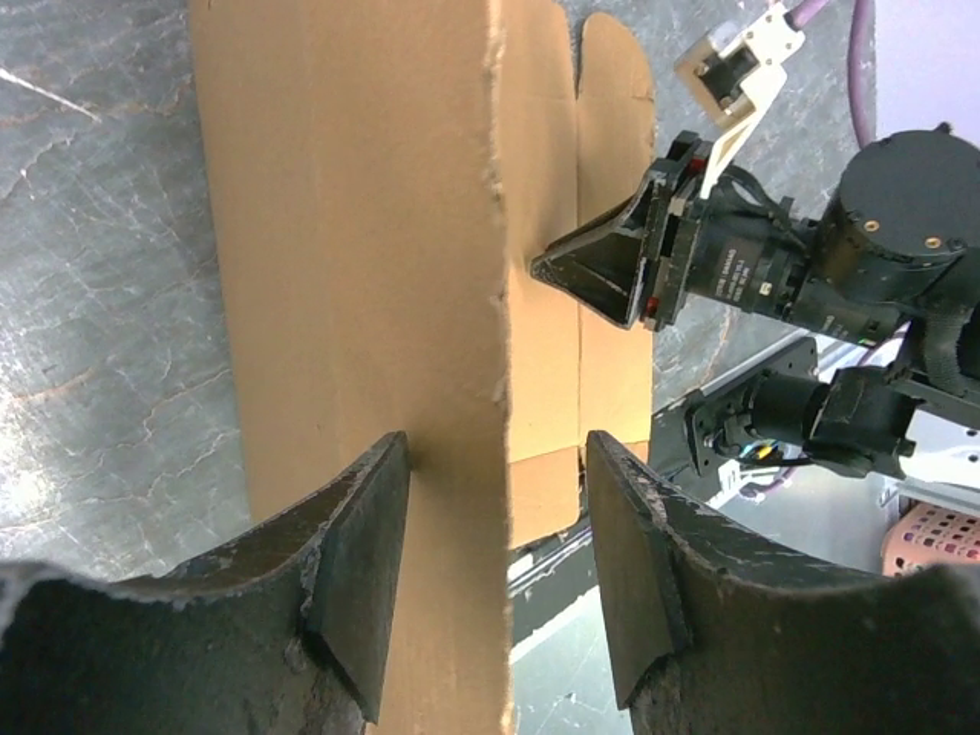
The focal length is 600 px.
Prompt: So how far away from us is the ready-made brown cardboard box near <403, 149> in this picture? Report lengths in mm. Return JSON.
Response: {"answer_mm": 149}

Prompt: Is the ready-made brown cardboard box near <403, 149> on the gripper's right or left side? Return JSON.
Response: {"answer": "left"}

